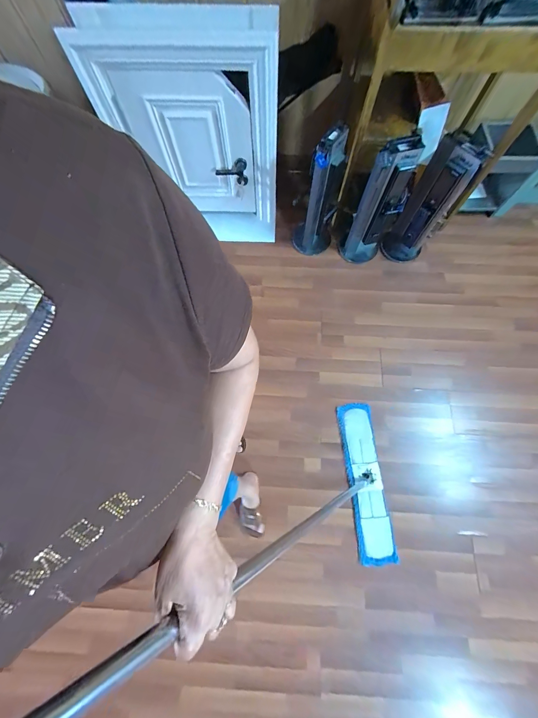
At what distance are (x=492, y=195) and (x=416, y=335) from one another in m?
0.845

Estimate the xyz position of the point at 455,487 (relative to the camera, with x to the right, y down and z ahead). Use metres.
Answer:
(0.766, 0.527, 1.130)

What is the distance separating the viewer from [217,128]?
3.697ft

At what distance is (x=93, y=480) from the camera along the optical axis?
0.175m

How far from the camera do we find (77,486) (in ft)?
0.559

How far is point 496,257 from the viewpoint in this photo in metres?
1.411

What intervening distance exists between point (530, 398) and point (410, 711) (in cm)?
123.1

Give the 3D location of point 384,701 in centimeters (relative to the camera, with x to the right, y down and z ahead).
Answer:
(38.7, 115.0, 92.7)

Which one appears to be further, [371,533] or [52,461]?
[371,533]

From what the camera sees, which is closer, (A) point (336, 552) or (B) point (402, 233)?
(A) point (336, 552)

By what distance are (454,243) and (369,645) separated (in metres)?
1.798

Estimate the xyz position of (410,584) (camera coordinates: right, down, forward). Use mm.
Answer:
(532, 845, 1033)

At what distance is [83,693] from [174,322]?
0.281m

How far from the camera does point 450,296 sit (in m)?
1.378

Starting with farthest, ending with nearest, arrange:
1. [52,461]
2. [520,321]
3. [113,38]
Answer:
[520,321], [113,38], [52,461]

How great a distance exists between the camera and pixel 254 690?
95.1 cm

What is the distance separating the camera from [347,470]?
1154 mm

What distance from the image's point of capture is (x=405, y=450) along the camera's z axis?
119.5 cm

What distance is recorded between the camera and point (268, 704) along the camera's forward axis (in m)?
0.940

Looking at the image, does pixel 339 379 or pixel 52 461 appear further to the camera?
pixel 339 379

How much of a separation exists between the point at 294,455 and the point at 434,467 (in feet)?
1.936

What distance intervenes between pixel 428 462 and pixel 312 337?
0.734 metres

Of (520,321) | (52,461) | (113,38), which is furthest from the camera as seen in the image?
(520,321)
